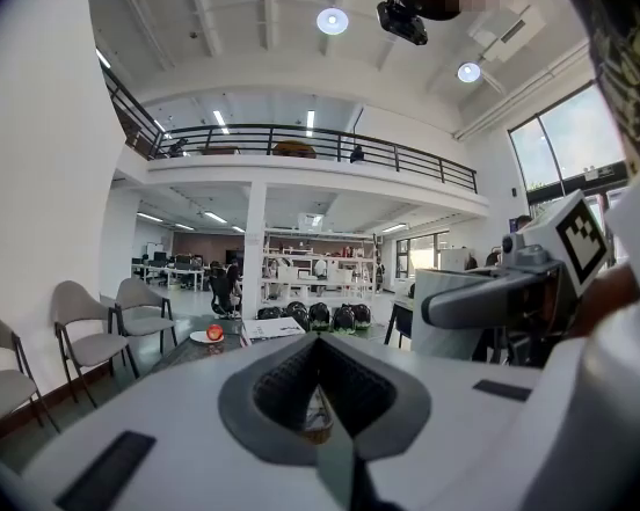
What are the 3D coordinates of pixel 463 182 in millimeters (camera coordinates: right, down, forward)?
(3726, -1852, 3625)

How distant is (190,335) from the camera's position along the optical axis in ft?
2.37

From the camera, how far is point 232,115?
15.604ft

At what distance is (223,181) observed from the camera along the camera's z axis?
2619mm

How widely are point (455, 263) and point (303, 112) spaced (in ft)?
21.87

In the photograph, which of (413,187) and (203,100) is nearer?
(413,187)

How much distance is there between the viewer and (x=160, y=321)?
3.926ft

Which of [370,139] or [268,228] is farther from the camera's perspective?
[370,139]

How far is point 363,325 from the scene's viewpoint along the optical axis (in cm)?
264.1

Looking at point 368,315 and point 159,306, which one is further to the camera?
point 368,315

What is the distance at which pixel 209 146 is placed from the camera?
9.035ft

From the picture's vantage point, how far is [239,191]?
11.913 ft

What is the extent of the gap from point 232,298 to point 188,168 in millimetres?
2545

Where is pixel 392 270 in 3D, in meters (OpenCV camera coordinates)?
(3.290, 0.701, 7.678)

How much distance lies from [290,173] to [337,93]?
2.62m

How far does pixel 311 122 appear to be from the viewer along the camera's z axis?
16.021 feet

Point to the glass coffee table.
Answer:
(205, 349)

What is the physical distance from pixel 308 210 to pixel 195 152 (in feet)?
10.50
